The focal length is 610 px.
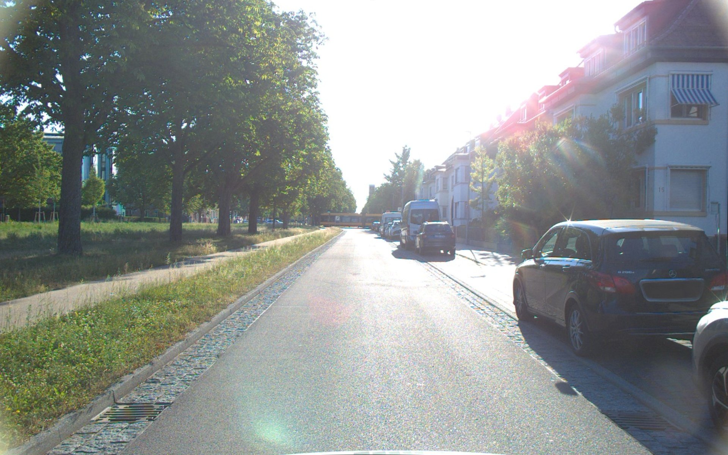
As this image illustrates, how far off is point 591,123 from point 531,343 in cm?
1633

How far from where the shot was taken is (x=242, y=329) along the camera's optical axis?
8.72 metres

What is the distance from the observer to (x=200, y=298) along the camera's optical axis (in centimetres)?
1087

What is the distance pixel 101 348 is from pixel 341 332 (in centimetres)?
309

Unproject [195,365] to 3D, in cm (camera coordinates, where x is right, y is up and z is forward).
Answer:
(-187, -145, 656)

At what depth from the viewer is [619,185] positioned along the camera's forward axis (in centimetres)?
2142

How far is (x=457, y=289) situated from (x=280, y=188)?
34052 millimetres

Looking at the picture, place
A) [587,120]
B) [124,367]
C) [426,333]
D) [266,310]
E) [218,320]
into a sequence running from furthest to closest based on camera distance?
[587,120] → [266,310] → [218,320] → [426,333] → [124,367]

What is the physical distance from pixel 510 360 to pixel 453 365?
0.73m

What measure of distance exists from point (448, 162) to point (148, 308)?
51.1 m

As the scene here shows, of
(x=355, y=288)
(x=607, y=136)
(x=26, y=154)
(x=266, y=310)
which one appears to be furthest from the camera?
(x=26, y=154)

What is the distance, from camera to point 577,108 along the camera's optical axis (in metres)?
26.8

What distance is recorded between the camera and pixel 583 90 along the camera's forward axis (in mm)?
26025

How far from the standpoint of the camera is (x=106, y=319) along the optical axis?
791 cm

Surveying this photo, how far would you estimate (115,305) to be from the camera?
861 centimetres

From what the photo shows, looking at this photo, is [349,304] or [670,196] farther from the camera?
[670,196]

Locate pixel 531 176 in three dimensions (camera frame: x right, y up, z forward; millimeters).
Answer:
(6055, 1714, 23014)

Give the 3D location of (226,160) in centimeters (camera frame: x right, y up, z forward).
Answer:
(-800, 339, 3421)

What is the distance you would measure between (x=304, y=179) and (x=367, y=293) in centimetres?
3531

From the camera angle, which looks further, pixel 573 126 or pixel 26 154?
pixel 26 154

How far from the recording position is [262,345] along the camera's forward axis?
7.47 m

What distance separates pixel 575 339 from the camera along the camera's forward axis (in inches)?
303

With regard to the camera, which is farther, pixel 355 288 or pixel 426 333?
pixel 355 288
